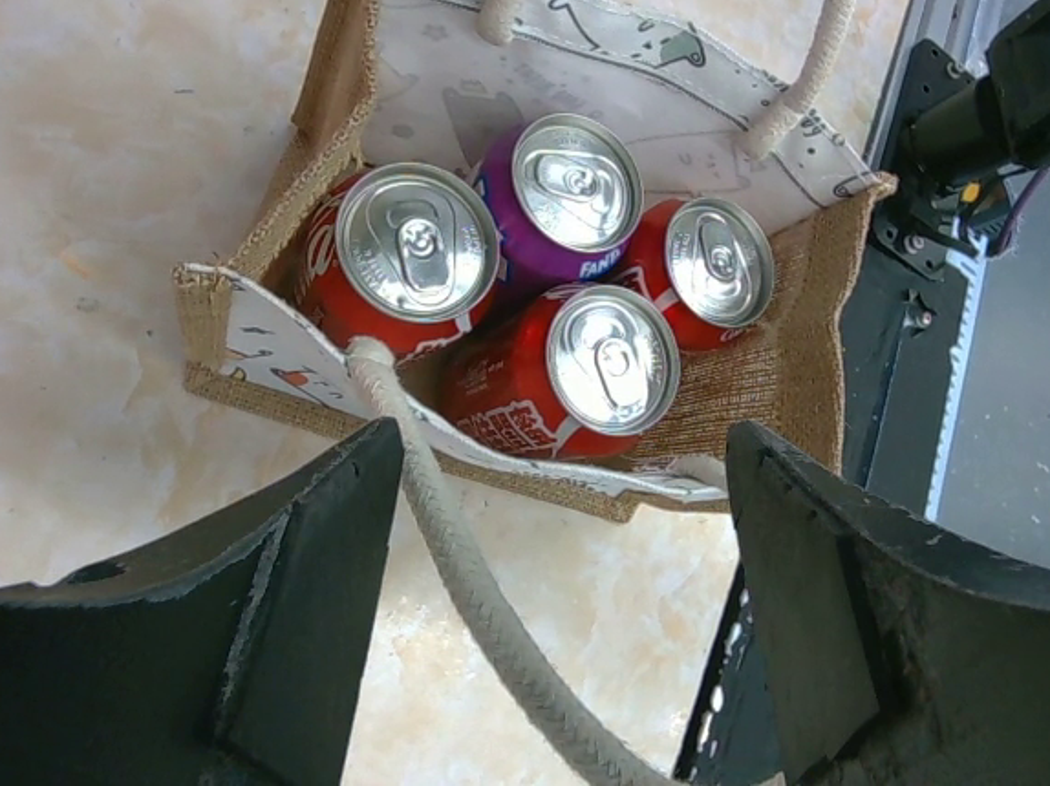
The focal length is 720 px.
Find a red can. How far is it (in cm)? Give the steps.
Position in the image: (699, 256)
Edge pixels: (647, 212), (753, 321)
Size in pixels = √((753 - 647)² + (321 - 212)²) = 152 px
True size ≈ 6.0 cm
Depth = focal length · true size / size in pixels = 720 · 6.0 / 152 = 28.4 cm
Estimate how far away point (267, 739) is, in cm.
8.4
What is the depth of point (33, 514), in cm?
26.5
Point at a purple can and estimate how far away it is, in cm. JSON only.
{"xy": [557, 181], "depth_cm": 25.5}
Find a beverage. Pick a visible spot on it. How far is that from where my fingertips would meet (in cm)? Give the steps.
Where the fingertips would meet: pixel (564, 440), depth ≈ 14.9 cm
Beverage: pixel (397, 269), depth ≈ 22.5 cm
Forward = object depth - fingertip depth = 22.5 - 14.9 = 7.6 cm
Right of the fingertips ≈ -5.2 cm
Down from the fingertips ≈ -4.4 cm
Distance = √(forward² + right² + down²) = √(7.6² + (-5.2)² + (-4.4)²) = 10.2 cm
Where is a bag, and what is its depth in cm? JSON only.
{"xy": [401, 86], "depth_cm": 28.2}
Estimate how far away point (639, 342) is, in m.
0.257
